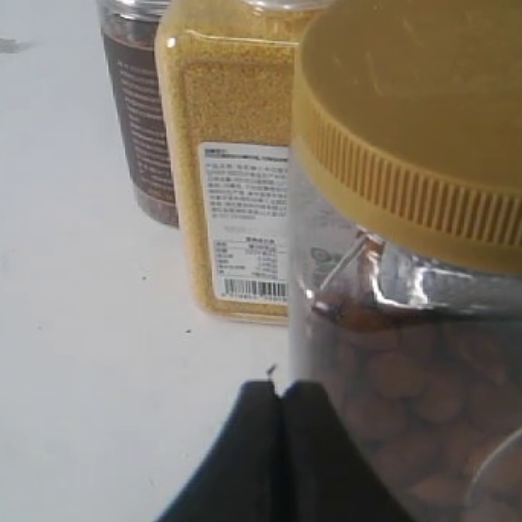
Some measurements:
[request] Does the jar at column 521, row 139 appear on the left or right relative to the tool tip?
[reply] Relative to the end effector, the jar at column 521, row 139 falls on the right.
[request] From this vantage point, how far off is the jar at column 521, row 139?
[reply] The jar at column 521, row 139 is at a depth of 5.3 in.
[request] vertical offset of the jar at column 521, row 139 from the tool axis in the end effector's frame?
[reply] In the gripper's frame, the jar at column 521, row 139 sits relative to its pointing line, up or down, at 1.6 in up.
